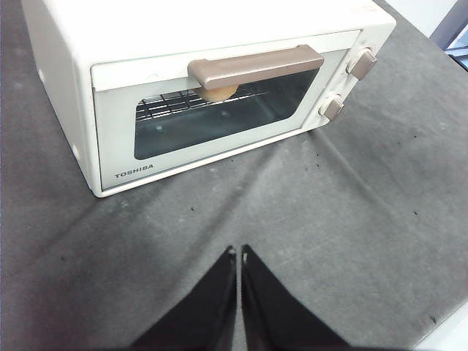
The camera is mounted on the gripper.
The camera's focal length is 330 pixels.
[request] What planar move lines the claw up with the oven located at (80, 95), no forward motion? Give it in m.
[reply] 0.115 left, then 0.042 up
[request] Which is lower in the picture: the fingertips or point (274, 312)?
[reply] point (274, 312)
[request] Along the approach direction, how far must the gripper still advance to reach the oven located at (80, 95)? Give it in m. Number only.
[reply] 0.133
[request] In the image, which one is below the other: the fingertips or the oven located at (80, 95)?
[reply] the fingertips
